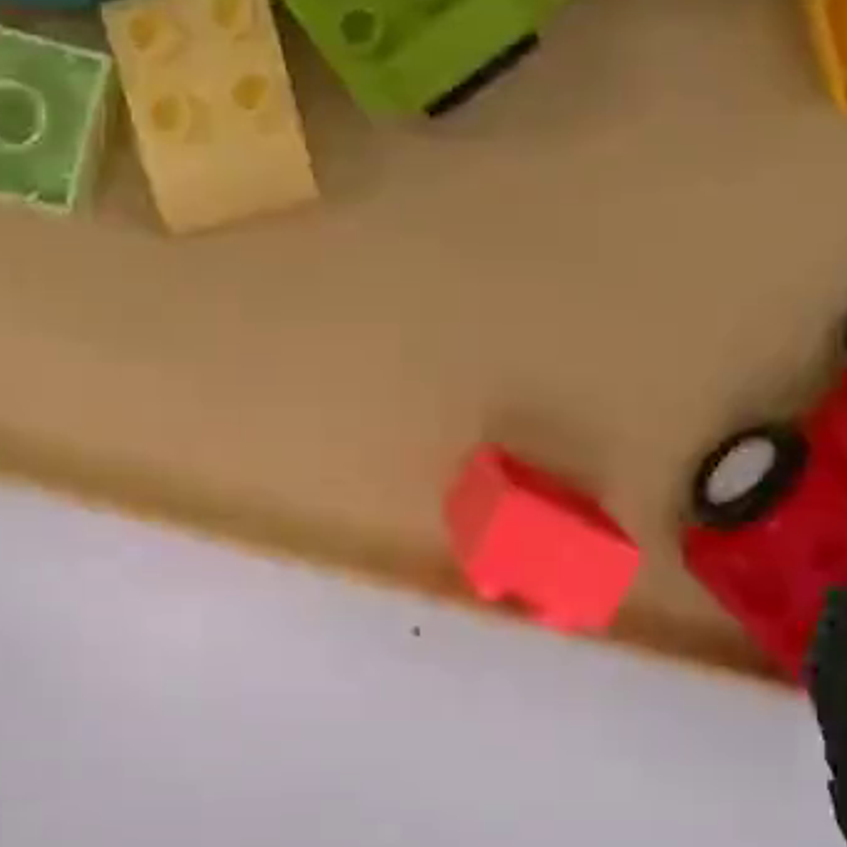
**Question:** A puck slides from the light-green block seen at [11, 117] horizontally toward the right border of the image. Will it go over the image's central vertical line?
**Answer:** yes

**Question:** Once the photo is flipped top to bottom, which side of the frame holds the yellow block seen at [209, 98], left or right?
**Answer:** left

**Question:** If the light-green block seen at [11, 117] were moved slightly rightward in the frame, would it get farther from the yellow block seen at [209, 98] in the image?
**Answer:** no

